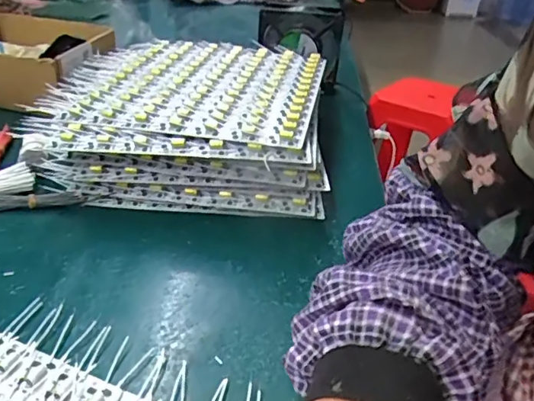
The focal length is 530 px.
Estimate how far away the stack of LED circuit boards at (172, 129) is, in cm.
61.6
